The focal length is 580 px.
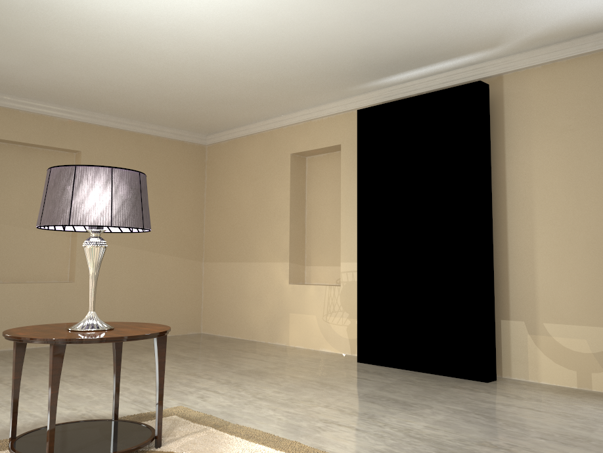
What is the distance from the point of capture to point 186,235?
6826 mm

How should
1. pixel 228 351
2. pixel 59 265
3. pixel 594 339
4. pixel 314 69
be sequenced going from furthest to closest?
pixel 59 265, pixel 228 351, pixel 314 69, pixel 594 339

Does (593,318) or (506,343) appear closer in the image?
(593,318)

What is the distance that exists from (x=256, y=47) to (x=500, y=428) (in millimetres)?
2936

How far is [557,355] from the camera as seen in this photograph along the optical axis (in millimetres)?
3963

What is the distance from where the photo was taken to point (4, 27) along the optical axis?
3908mm

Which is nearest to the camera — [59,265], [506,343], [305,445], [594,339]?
[305,445]

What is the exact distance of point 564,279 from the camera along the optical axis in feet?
13.0

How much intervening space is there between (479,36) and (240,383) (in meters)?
2.86

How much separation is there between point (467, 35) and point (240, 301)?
3.76 metres

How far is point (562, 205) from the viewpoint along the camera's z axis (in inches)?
157

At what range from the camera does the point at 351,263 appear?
5322mm

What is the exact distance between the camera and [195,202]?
6924mm

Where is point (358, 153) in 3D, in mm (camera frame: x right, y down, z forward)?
(488, -628, 4976)

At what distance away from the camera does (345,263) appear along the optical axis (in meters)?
5.36

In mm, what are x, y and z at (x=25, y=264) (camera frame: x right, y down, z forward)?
(-2680, 367, 5700)

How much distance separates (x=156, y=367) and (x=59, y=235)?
3.90 metres

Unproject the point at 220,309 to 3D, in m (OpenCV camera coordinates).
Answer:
(-0.92, 0.94, 6.68)

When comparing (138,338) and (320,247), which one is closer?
(138,338)

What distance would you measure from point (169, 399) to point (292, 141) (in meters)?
3.20

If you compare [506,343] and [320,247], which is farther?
[320,247]

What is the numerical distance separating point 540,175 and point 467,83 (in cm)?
98

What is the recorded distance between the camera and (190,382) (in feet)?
13.0
